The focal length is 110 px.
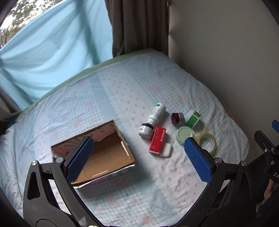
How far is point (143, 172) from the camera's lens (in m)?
0.358

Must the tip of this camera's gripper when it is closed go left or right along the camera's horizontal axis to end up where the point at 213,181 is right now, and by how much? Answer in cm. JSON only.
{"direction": "right", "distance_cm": 5.0}

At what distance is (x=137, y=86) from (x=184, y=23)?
1.980 feet

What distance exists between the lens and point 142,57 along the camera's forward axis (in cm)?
71.7

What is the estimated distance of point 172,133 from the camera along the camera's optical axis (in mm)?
440

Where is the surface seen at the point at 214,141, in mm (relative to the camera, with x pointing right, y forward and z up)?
(311, 348, -144)

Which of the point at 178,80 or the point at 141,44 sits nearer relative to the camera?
the point at 178,80

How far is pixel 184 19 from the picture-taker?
21.28 inches

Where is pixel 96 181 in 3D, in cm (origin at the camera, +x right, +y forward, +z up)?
(-16.7, 31.3, -28.8)

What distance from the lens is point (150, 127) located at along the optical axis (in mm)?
416

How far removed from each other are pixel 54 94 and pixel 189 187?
0.946m

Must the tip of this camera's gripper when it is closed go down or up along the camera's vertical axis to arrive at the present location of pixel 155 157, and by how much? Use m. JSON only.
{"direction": "down", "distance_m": 0.166}

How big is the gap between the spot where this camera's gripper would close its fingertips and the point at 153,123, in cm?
30.8

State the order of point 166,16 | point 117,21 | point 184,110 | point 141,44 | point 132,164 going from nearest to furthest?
point 132,164
point 184,110
point 117,21
point 166,16
point 141,44

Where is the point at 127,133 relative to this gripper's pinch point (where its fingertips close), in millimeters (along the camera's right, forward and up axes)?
(-50, 322, -78)

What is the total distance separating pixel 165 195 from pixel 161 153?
17.6cm

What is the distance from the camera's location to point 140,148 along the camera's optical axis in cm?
41.5

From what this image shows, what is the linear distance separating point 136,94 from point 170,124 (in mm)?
228

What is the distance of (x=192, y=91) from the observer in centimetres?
53.8

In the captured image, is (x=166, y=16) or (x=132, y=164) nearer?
(x=132, y=164)

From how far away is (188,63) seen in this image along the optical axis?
76.6 centimetres

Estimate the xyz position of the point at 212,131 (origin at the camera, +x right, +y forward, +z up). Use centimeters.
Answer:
(34.0, 41.1, -11.4)

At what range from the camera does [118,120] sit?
481mm

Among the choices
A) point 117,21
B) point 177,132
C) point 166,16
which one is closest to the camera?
point 177,132

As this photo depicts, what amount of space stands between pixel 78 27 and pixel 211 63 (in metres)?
1.021

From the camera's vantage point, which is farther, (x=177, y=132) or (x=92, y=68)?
(x=92, y=68)

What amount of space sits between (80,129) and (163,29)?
91.5 centimetres
